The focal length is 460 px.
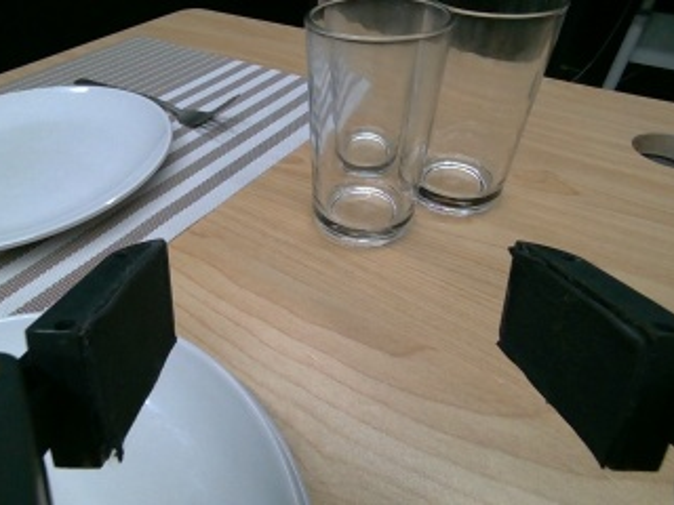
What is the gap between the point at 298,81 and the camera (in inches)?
16.33

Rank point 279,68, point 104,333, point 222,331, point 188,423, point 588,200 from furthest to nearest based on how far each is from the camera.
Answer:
point 279,68, point 588,200, point 222,331, point 188,423, point 104,333

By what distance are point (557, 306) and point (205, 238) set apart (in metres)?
0.201

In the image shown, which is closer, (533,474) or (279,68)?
(533,474)

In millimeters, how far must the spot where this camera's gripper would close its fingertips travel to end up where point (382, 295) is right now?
116

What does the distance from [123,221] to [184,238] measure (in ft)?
0.140

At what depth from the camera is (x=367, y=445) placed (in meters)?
0.171

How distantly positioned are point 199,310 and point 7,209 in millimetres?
151

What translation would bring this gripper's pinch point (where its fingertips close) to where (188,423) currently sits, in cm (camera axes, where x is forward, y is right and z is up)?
(5.0, -5.4, -5.6)

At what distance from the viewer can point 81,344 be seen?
62 millimetres

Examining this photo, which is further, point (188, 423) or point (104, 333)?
point (188, 423)

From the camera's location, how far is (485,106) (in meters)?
0.228

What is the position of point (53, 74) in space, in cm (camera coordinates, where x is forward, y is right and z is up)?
(41.9, -27.4, 17.2)

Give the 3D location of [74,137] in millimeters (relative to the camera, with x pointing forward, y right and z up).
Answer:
(323, -194, 85)

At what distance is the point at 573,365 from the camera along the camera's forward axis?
0.083 metres

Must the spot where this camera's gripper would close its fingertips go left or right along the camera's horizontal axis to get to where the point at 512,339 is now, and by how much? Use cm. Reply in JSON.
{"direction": "right", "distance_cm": 3.8}

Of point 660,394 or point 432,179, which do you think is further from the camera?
point 432,179

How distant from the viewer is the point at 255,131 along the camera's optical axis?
343 millimetres

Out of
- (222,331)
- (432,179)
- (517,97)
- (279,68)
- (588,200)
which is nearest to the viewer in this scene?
(222,331)

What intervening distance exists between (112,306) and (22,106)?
0.365m

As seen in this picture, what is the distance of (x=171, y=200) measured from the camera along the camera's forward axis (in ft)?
0.908

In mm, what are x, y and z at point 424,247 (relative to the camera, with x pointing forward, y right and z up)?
(253, 47, 3)

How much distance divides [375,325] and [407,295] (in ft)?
0.082

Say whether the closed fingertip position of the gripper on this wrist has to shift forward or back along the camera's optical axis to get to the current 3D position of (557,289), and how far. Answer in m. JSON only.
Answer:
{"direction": "back", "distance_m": 0.027}

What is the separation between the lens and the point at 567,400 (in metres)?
0.085

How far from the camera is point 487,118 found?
23.4 centimetres

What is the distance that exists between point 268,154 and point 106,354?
0.872 ft
